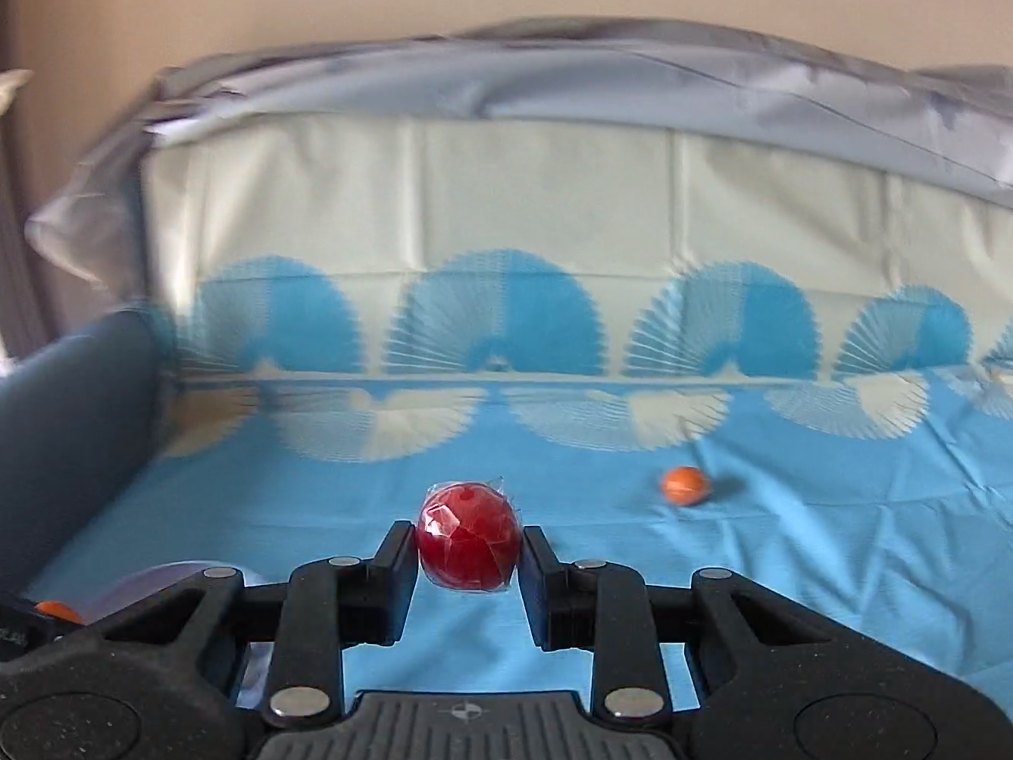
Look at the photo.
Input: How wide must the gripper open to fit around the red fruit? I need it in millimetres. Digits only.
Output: 24
